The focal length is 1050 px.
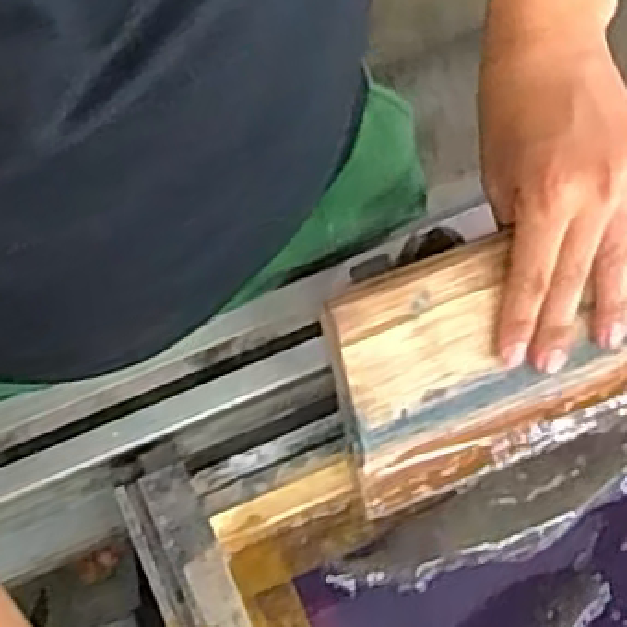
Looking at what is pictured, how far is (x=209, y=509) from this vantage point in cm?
53.0

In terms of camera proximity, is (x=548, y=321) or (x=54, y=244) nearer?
(x=54, y=244)

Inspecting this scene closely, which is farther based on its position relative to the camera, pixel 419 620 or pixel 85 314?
pixel 419 620

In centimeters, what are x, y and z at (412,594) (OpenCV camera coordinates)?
(5.1, 14.6, 54.5)

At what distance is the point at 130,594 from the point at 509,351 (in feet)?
0.764

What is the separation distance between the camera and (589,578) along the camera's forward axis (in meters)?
0.552

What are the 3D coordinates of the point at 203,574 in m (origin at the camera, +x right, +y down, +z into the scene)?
(-0.055, 0.130, 0.517)

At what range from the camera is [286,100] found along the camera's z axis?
34.3cm

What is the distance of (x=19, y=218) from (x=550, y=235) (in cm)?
25.2

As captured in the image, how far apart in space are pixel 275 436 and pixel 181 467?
52 mm

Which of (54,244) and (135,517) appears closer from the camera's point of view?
(54,244)

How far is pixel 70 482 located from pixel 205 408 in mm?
81

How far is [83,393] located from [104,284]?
0.215 m

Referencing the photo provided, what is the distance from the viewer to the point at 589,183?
47.5cm

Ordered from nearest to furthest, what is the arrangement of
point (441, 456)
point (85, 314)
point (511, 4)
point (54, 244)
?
point (54, 244)
point (85, 314)
point (511, 4)
point (441, 456)

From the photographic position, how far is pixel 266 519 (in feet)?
1.746

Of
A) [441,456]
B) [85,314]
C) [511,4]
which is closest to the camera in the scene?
[85,314]

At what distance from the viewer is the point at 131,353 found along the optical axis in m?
0.406

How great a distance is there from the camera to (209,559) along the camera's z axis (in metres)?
0.520

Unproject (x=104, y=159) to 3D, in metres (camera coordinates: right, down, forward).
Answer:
(-0.062, -0.045, 0.310)

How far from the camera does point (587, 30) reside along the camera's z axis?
48.8 cm

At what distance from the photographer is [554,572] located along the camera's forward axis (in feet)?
1.813

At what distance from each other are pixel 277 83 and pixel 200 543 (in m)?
0.270
